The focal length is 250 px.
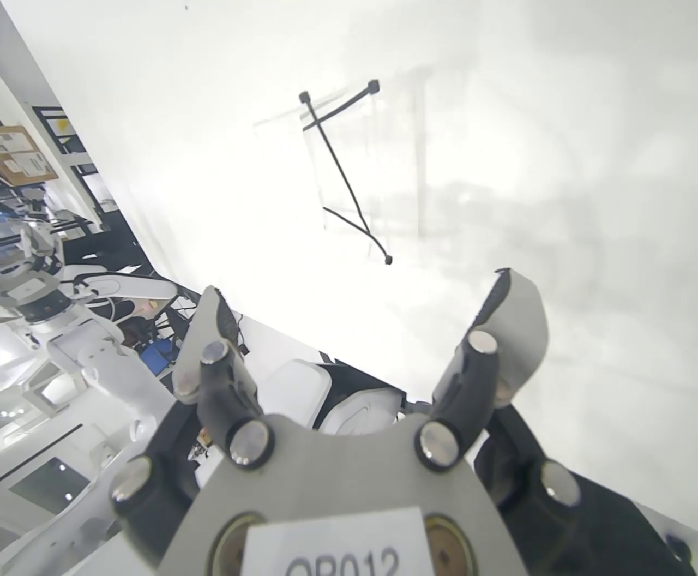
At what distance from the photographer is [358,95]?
0.482 feet

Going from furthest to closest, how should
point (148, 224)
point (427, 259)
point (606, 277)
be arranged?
point (148, 224) > point (427, 259) > point (606, 277)

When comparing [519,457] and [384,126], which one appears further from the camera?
[384,126]

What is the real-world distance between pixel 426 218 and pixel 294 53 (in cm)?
14.1

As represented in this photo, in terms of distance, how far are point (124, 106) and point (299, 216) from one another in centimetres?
31.1

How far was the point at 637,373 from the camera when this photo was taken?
131 millimetres

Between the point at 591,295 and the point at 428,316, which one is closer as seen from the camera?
the point at 591,295

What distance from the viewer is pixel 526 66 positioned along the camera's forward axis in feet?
0.345

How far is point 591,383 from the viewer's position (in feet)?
0.483

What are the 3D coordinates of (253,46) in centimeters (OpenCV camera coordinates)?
(-8.1, -16.4, 17.7)

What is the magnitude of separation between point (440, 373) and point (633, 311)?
0.140 m

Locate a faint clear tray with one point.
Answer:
(419, 162)

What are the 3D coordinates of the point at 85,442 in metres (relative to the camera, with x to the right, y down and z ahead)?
(-3.675, 2.249, 3.152)

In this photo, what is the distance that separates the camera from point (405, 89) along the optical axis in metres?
0.135

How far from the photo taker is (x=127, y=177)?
1.433 feet

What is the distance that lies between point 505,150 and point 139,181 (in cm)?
54.9

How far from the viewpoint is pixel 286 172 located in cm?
22.2

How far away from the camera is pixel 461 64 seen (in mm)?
117
